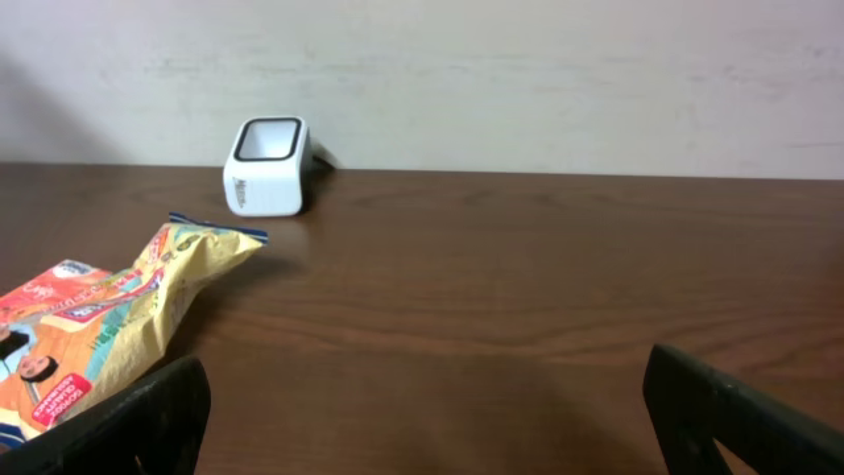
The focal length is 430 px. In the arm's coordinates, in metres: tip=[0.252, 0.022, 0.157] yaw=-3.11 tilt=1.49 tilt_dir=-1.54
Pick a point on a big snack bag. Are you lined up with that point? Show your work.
Big snack bag: at (89, 321)
Going straight down, the gripper lands: below the image
Error right in the image ≈ -0.219 m
Error up in the image ≈ 0.147 m
Image right, in the arm's axes = (cos(yaw), sin(yaw)) = (cos(-3.11), sin(-3.11)) = (-1.000, -0.032)
Image up, in the arm's axes = (-sin(yaw), cos(yaw)) = (0.032, -1.000)
Move = error right × image right + error up × image up = -0.219 × (-1.000, -0.032) + 0.147 × (0.032, -1.000) = (0.224, -0.140) m
New position = tip + move = (0.252, 0.022) + (0.224, -0.140) = (0.476, -0.118) m
Length of the move = √(0.224² + (-0.140)²) = 0.264 m
Lined up (within 0.02 m)? 0.264 ≥ 0.02, so no
